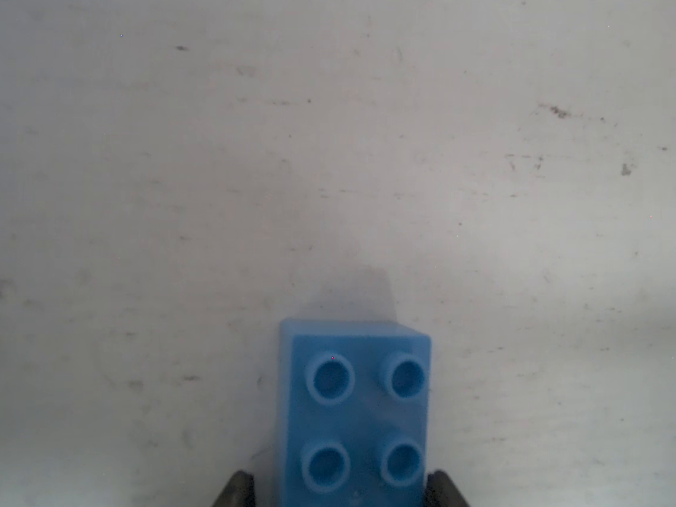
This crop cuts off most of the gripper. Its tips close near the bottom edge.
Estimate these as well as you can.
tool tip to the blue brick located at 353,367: 3.4 centimeters.
